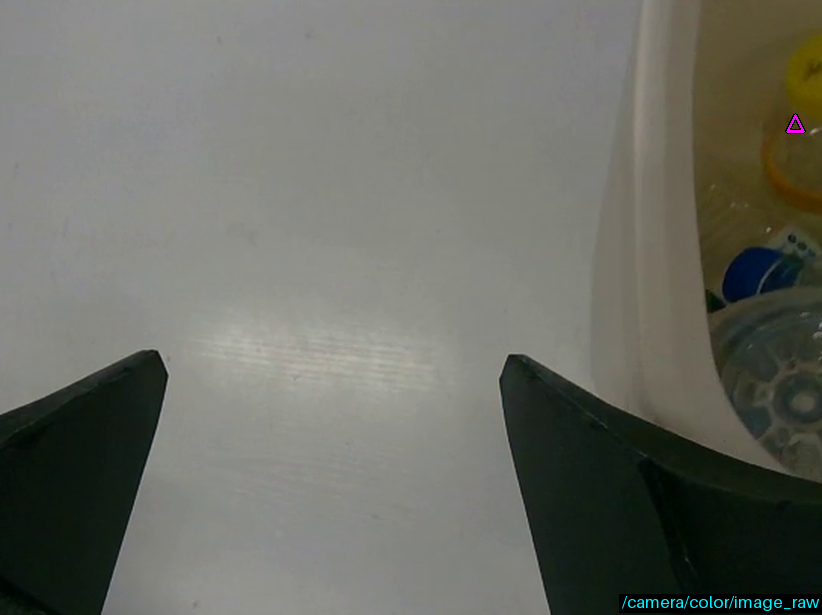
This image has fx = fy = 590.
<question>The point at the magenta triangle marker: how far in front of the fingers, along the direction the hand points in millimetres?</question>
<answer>Estimated 141 mm.</answer>
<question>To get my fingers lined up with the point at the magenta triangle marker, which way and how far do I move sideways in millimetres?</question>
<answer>It comes to 198 mm right.</answer>
